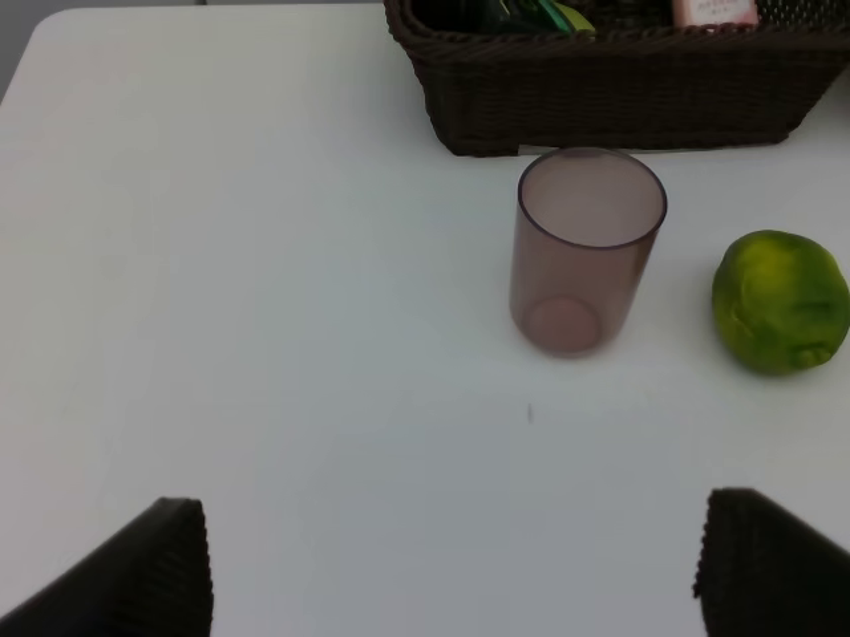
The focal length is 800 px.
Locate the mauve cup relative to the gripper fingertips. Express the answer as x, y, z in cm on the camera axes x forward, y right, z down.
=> [27.1, 7.5, -8.4]
